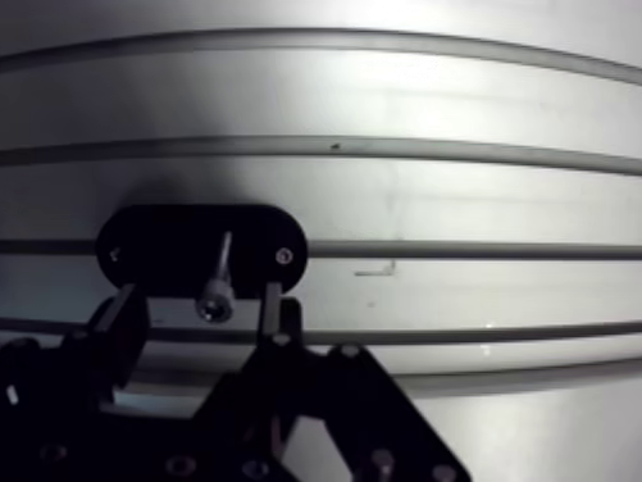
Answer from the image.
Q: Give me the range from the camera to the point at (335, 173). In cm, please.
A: Its depth is about 22.7 centimetres.
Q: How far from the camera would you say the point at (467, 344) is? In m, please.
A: Maybe 0.262 metres.
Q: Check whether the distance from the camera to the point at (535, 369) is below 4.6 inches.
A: Nope.
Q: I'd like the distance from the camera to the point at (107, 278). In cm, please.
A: Close to 24.0 centimetres.
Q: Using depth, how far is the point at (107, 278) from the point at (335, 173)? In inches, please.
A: approx 5.1 inches
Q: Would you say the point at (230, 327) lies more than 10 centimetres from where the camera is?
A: Yep.
